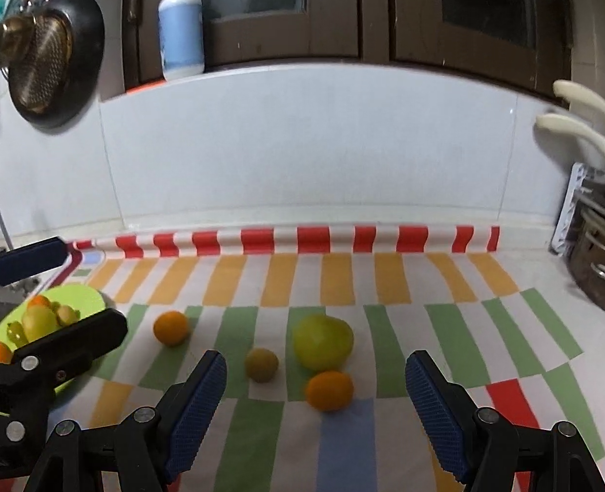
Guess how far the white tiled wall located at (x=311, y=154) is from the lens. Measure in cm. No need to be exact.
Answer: 37 cm.
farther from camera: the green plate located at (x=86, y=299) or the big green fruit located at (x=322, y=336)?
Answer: The green plate.
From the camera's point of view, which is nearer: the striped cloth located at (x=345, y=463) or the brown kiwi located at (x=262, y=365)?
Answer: The striped cloth.
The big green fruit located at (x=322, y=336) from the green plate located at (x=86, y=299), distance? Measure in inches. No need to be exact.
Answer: 12 in.
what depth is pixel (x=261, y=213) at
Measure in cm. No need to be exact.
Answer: 41 cm.
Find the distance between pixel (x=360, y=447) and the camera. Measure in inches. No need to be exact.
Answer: 7 in.
